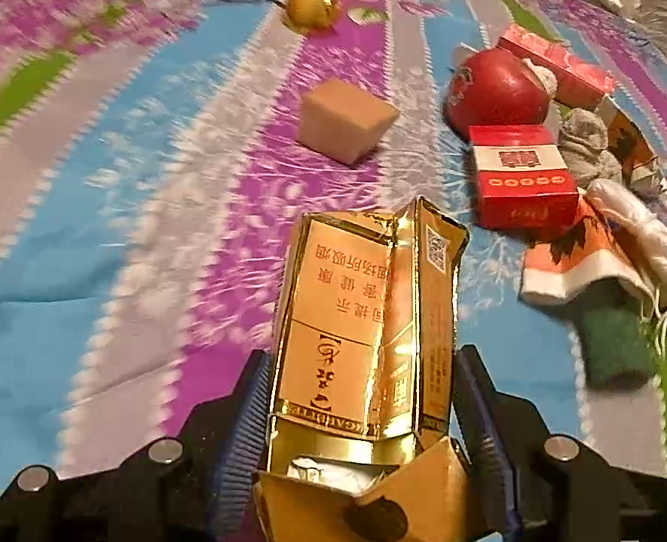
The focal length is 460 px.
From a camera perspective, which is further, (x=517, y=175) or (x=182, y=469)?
(x=517, y=175)

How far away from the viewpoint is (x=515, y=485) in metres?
0.064

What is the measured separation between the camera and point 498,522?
0.206 ft

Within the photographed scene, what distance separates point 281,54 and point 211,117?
0.358 ft

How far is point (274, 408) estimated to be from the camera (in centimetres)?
9.4

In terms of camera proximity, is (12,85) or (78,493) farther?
(12,85)

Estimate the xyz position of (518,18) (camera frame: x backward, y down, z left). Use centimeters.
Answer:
(-53.6, -35.1, -25.4)

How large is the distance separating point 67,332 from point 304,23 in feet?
1.087

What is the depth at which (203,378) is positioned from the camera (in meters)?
0.177

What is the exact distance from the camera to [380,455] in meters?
0.092

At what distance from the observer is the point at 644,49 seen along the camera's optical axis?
0.647m

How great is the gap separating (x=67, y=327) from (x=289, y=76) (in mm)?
237

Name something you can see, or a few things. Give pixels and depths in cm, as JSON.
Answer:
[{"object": "red pack", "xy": [520, 186], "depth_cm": 23.9}, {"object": "gold cigarette pack", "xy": [368, 347], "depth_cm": 10.1}, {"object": "red apple", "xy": [501, 96], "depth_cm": 29.0}, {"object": "tan block", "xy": [347, 119], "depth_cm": 24.5}, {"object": "bedspread", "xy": [7, 221], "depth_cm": 19.7}]

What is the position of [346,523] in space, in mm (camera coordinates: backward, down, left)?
(-78, 48, -2)

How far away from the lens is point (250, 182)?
241 millimetres

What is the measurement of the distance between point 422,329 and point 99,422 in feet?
0.431

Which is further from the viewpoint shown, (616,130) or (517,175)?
(616,130)

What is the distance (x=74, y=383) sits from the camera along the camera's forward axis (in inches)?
6.38
